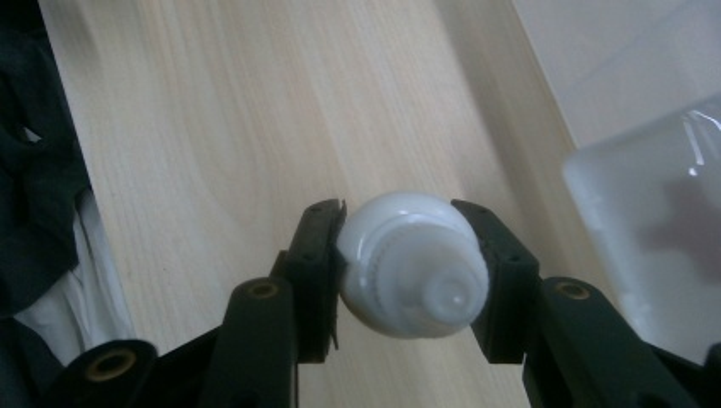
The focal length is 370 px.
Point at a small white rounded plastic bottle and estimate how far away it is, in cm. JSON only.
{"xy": [412, 262], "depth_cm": 7.1}
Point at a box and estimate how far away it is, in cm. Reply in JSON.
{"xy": [653, 247], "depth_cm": 10.7}
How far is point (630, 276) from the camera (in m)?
0.110
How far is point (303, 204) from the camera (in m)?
0.166
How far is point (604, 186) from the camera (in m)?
0.110
